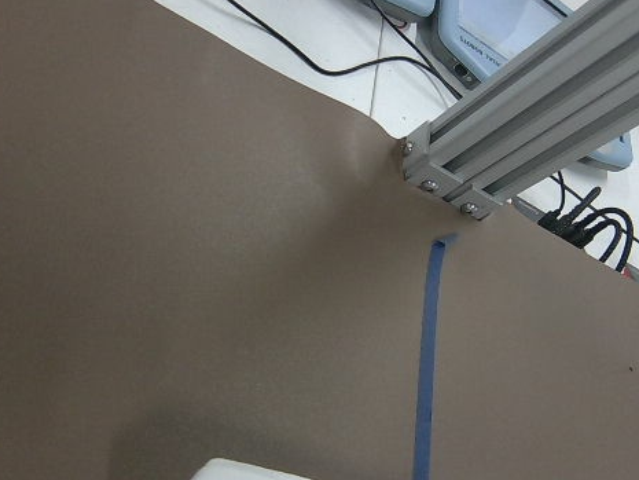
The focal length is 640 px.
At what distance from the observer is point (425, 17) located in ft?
2.050

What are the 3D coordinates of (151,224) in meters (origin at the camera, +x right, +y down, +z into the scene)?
(-0.072, -0.007, 0.281)

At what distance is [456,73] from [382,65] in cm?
9.4

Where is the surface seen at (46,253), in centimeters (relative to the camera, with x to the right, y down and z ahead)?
(-10.5, 0.5, 25.2)

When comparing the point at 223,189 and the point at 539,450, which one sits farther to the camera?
the point at 539,450

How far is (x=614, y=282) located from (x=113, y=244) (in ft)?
1.215

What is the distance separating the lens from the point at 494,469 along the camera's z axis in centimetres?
33.2

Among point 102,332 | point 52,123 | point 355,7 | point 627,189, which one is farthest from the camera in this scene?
point 627,189

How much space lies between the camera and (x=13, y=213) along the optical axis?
251mm

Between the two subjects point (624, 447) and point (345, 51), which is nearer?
point (624, 447)

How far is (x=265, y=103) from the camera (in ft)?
1.134

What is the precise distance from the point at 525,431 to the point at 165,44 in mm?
284

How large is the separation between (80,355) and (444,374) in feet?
0.608

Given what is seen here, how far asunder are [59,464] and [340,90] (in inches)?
15.69

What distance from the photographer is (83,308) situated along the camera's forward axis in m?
0.251

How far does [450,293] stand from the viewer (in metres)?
0.366

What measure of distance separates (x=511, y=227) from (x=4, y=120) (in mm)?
303

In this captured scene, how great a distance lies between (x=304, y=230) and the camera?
0.326 m

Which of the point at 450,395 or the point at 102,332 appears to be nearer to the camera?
the point at 102,332

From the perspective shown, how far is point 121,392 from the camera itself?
246 mm

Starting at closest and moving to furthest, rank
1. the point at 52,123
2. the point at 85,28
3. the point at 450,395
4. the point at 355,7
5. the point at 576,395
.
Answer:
the point at 52,123, the point at 85,28, the point at 450,395, the point at 576,395, the point at 355,7

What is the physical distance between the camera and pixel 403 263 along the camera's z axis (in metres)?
0.354

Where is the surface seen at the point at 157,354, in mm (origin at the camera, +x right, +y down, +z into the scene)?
(-65, 46, 259)
